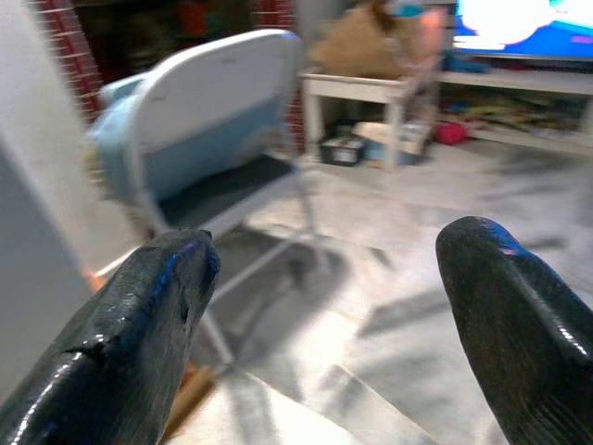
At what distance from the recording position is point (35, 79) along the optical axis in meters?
0.88

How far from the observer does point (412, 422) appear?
0.82 meters

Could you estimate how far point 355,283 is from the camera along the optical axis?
114.4cm

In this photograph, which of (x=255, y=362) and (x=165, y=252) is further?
(x=255, y=362)

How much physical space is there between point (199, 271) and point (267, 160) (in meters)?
0.93

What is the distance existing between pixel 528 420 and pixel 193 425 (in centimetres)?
94.7

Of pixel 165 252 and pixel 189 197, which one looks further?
pixel 189 197

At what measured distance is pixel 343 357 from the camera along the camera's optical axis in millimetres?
951

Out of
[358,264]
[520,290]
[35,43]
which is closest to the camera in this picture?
[520,290]

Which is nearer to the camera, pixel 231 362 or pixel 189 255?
pixel 189 255

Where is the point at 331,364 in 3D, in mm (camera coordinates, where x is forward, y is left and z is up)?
(937, -87, -366)

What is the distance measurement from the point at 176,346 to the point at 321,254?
42.78 inches

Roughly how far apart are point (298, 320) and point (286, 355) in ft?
0.37

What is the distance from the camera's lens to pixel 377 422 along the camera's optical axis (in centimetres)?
82.3

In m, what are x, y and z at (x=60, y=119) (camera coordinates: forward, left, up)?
(0.945, 0.601, 0.255)

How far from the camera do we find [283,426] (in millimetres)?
834

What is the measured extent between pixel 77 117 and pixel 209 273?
1.07 metres

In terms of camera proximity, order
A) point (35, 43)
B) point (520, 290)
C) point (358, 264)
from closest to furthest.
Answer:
point (520, 290)
point (35, 43)
point (358, 264)

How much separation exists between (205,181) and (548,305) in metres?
0.92

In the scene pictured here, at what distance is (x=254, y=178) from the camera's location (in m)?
0.93

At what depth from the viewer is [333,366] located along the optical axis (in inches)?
36.77

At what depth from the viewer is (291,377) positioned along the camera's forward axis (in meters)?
0.92

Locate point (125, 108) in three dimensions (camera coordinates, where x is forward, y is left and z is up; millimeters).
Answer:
(672, 309, 201)
